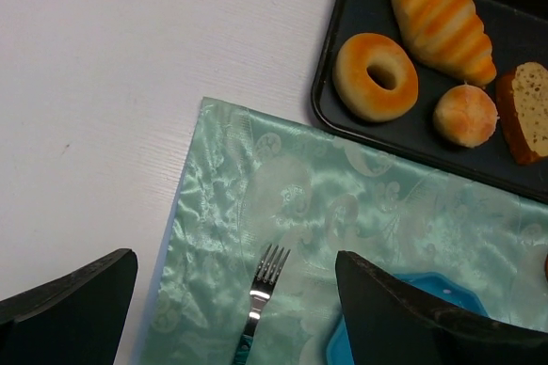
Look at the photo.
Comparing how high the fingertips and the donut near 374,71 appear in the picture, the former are lower.
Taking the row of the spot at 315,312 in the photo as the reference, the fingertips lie above it.
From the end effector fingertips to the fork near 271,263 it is 24cm.
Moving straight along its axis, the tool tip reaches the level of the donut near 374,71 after 29cm.
